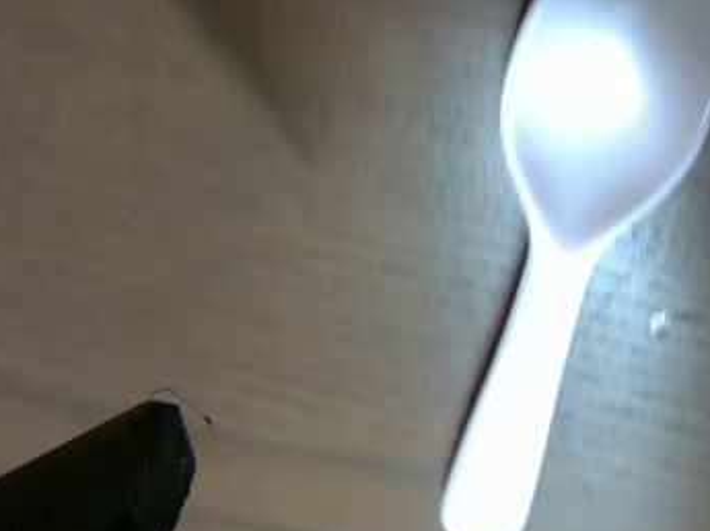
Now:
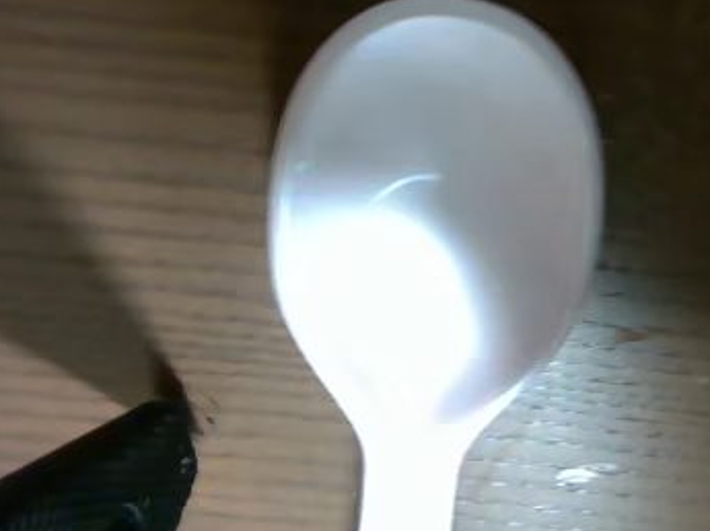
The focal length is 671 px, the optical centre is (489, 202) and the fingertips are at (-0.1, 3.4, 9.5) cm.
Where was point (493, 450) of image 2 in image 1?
[607, 286]
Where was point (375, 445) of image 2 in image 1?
[535, 253]
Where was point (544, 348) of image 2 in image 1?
[669, 184]
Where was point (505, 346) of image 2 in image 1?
[640, 177]
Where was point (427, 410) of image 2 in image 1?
[579, 224]
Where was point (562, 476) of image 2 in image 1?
[655, 320]
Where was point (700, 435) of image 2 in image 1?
out of view
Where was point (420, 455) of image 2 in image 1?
[562, 270]
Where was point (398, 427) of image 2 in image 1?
[553, 235]
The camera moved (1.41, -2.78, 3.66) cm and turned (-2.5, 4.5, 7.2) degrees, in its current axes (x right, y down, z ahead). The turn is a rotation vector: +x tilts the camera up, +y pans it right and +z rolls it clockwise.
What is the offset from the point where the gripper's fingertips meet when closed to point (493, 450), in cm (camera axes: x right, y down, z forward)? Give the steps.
In image 1: (607, 286)
Lens distortion: small
With the camera's turn undone = (607, 286) rotated by (2.5, -4.5, -7.2) degrees = (561, 244)
Disparity in y = 244 - 450 = -206 px
Pixels from centre = 244 - 202 = 42 px
Depth = (focal length · move down - pixels from centre · move ahead) / disparity = (671 · (-2.78) - 42 · 3.66) / (-206) = (-1865.38 - 153.72) / (-206) = -2019.1 / (-206) = 9.8 cm
Right of the camera = (x - centre x) · depth / focal length = (493 - 489) · 9.8 / 671 = 0.1 cm
Down from the camera = (y - centre y) · depth / focal length = (450 - 202) · 9.8 / 671 = 3.6 cm
From the fingertips = (right, down, depth) - fingertips = (0.1, 3.6, 9.8) - (-0.1, 3.4, 9.5) = (0.2, 0.2, 0.3) cm
Between the fingers? yes
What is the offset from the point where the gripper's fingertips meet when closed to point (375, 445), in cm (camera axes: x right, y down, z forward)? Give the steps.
In image 1: (535, 253)
Lens distortion: small
With the camera's turn undone = (535, 253) rotated by (2.5, -4.5, -7.2) degrees = (486, 221)
Disparity in y = 221 - 445 = -224 px
Pixels from centre = 221 - 202 = 19 px
Depth = (focal length · move down - pixels from centre · move ahead) / disparity = (671 · (-2.78) - 19 · 3.66) / (-224) = (-1865.38 - 69.54) / (-224) = -1934.92 / (-224) = 8.6 cm
Right of the camera = (x - centre x) · depth / focal length = (375 - 489) · 8.6 / 671 = -1.5 cm
Down from the camera = (y - centre y) · depth / focal length = (445 - 202) · 8.6 / 671 = 3.1 cm
From the fingertips = (right, down, depth) - fingertips = (-1.5, 3.1, 8.6) - (-0.1, 3.4, 9.5) = (-1.4, -0.3, -0.9) cm
Between the fingers? yes
